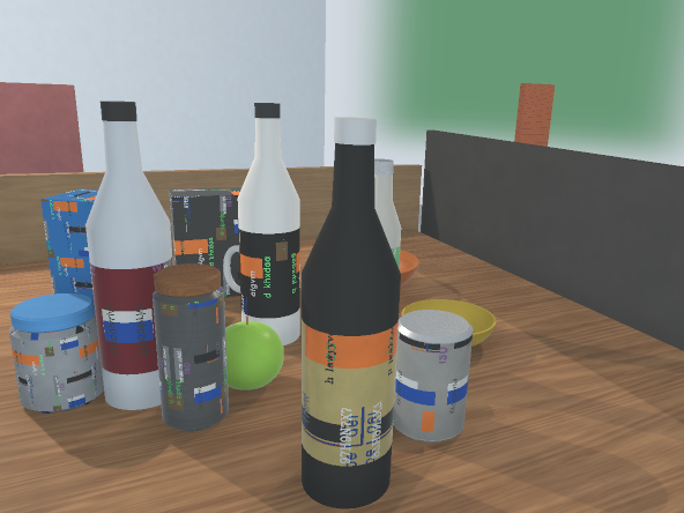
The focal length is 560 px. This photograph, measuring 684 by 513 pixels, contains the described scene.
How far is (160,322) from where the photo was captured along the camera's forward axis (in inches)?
20.55

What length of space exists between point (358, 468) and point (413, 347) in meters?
0.121

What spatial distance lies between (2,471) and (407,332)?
36.3 centimetres

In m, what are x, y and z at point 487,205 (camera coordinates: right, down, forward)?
(0.300, -0.106, 1.144)

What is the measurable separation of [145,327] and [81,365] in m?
0.076

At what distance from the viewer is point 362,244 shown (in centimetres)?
40.2

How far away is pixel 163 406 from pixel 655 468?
0.462m

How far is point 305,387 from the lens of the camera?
442 millimetres

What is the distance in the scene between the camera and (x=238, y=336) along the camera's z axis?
60.1 centimetres

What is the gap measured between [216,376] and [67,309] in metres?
0.166

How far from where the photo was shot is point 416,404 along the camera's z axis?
52.4cm

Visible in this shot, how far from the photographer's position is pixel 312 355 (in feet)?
1.395

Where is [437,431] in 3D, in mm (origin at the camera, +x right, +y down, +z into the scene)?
(90, 165, 527)

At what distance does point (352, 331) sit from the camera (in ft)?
1.333

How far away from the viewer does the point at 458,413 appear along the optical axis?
53.1cm

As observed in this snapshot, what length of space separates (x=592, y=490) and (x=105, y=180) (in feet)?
1.699

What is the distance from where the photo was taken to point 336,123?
0.395 m

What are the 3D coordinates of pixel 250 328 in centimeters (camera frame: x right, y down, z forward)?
(-9.7, 7.7, 61.2)
